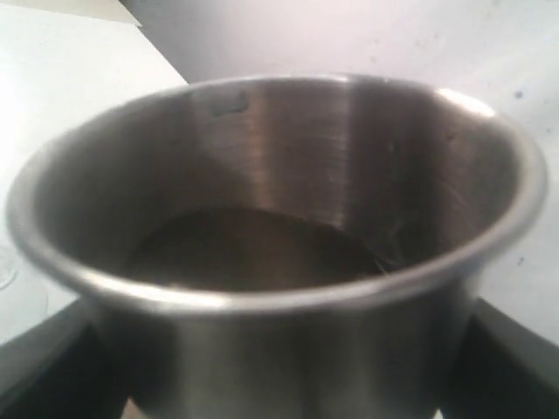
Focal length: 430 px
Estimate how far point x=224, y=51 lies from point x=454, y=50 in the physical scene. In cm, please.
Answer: approx. 48.4 centimetres
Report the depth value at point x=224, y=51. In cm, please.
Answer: approx. 88.6 centimetres
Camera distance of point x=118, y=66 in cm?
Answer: approx. 74.7 centimetres
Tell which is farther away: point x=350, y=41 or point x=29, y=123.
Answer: point x=350, y=41
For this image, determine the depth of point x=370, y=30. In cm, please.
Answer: approx. 63.9 centimetres
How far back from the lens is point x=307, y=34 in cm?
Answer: approx. 72.7 centimetres
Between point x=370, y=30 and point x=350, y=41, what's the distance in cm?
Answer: approx. 3.7 centimetres
